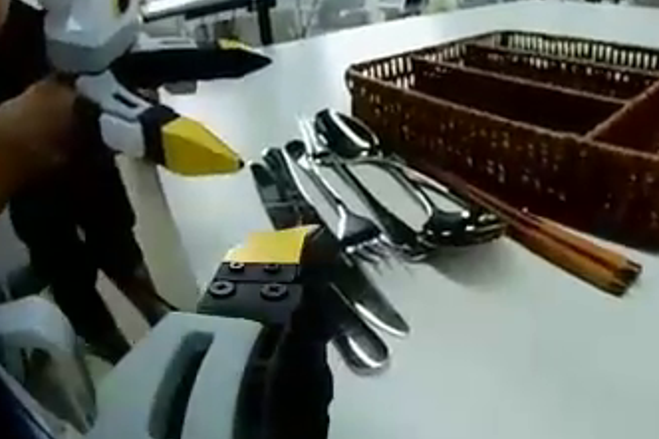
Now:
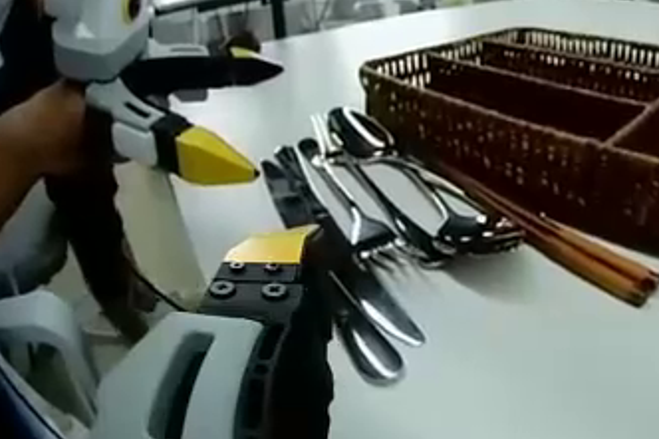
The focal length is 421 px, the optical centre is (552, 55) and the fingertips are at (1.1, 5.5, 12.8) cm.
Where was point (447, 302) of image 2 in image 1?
[431, 294]
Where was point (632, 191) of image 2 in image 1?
[611, 185]
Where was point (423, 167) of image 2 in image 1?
[407, 165]
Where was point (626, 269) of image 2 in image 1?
[605, 259]
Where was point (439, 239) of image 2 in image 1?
[423, 234]
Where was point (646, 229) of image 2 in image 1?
[625, 221]
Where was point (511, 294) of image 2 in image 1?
[494, 286]
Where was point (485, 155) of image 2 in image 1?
[467, 154]
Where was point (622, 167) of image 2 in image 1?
[601, 162]
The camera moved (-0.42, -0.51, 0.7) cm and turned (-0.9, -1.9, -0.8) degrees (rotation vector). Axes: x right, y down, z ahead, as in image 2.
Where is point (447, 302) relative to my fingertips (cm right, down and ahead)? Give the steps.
Same point in image 1: (431, 294)
Lens distortion: too large to triangulate
Depth by eye: about 16.9 cm
Right of the camera: about -5.0 cm
Down from the camera: about 11.7 cm
From the fingertips = (right, down, depth) - fingertips = (-5.0, 11.7, 16.9) - (1.1, 5.5, 12.8) = (-6.1, 6.2, 4.1) cm
Between the fingers? no
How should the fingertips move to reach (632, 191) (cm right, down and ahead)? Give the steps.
Same point in image 1: (611, 185)
Lens distortion: too large to triangulate
Depth by eye: about 21.1 cm
Right of the camera: about 4.2 cm
Down from the camera: about 7.2 cm
From the fingertips = (right, down, depth) - fingertips = (4.2, 7.2, 21.1) - (1.1, 5.5, 12.8) = (3.1, 1.7, 8.3) cm
Between the fingers? no
